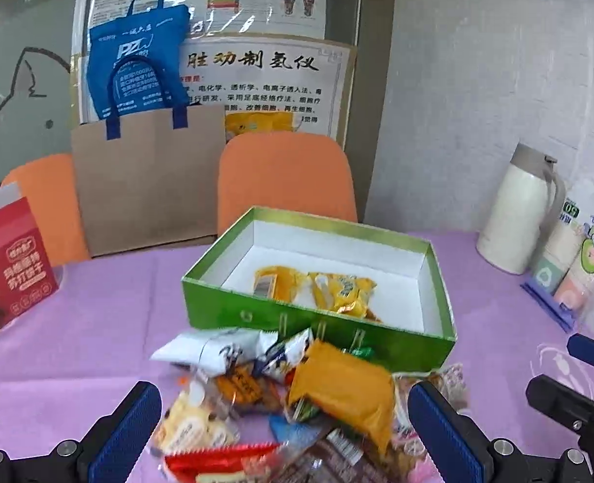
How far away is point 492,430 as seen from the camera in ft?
0.706

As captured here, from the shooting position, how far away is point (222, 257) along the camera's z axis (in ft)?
1.249

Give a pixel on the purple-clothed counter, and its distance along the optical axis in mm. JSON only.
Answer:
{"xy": [88, 335], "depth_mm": 282}

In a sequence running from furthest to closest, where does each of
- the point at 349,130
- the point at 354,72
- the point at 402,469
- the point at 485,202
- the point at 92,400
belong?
the point at 349,130 → the point at 354,72 → the point at 485,202 → the point at 92,400 → the point at 402,469

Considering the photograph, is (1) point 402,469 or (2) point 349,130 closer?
(1) point 402,469

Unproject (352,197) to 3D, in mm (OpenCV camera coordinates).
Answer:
(150, -123, 811)

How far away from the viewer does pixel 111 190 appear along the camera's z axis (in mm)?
680

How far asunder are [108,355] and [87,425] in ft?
0.290

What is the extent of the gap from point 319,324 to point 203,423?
0.135 meters

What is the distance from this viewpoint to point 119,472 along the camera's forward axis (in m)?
0.054

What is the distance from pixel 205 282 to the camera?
0.338 meters

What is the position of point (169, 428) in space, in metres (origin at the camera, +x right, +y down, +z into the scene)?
(-0.100, 0.141, 0.184)

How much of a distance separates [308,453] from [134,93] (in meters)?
0.926

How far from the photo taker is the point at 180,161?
0.734 m

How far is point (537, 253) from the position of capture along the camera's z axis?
0.462m

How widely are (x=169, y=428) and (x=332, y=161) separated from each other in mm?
725

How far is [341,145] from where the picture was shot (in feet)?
3.661

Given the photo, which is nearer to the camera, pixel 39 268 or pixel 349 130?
pixel 39 268
